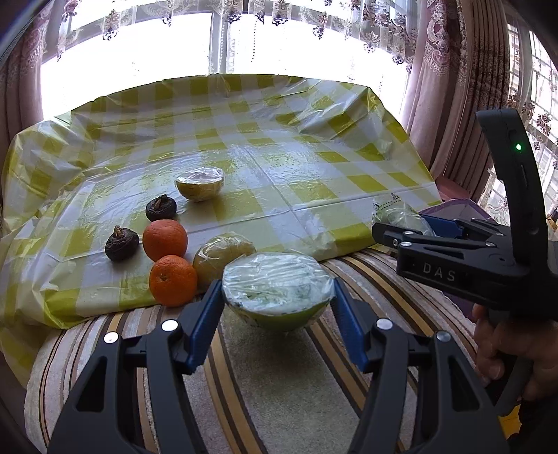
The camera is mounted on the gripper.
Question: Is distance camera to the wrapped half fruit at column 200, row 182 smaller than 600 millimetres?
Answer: yes

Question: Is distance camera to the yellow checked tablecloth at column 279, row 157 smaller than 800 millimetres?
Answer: yes

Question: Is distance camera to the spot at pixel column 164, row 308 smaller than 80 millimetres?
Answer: no

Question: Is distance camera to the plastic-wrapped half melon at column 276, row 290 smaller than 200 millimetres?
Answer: yes

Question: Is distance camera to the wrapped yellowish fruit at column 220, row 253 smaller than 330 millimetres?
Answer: yes

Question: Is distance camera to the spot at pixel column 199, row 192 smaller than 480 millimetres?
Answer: yes

